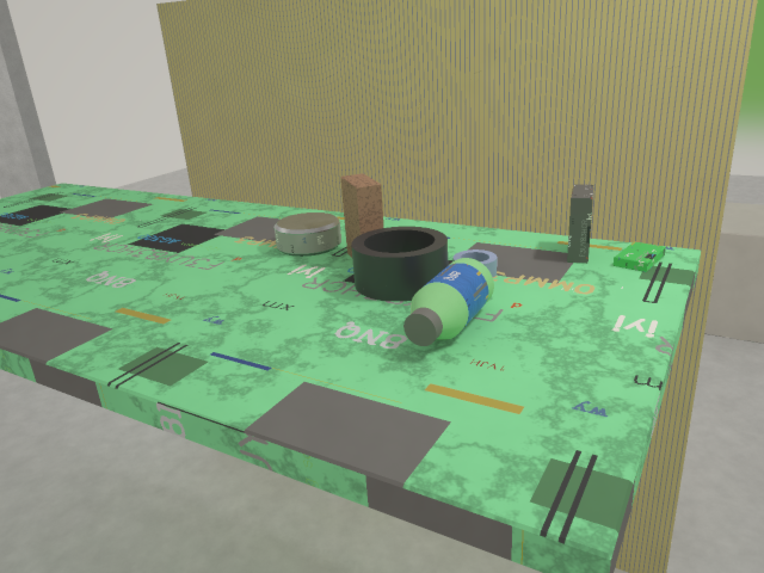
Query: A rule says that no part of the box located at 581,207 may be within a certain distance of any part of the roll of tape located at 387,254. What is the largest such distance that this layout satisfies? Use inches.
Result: about 5.5in
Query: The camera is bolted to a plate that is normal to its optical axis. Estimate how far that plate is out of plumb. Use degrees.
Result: about 23 degrees
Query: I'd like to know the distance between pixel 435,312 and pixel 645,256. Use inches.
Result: about 11.7in
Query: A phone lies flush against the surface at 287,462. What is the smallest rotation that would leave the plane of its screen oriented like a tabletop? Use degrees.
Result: about 90 degrees
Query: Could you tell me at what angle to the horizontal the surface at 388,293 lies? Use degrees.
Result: about 90 degrees
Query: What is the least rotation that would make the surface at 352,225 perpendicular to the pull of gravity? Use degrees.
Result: about 90 degrees
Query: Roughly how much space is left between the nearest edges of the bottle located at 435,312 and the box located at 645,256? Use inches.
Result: about 6.9in
